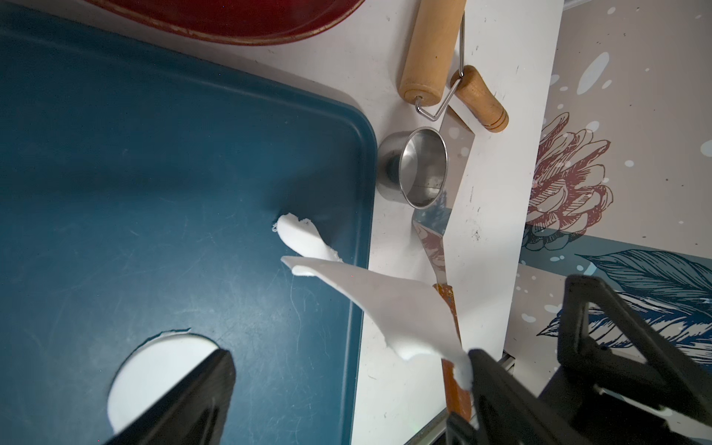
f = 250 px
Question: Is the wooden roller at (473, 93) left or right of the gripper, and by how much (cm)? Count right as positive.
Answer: 13.1

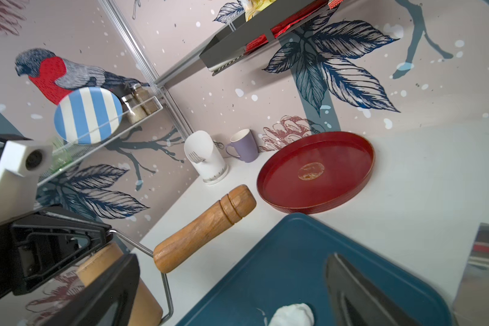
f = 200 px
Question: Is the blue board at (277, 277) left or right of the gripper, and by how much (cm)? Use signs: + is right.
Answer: 8.0

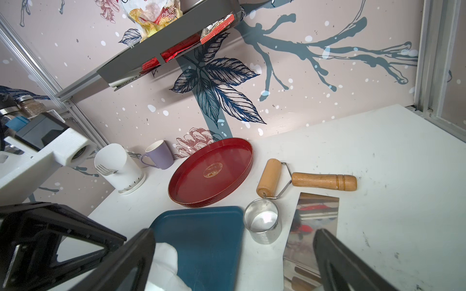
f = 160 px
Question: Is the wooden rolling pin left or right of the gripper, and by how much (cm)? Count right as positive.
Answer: 19.3

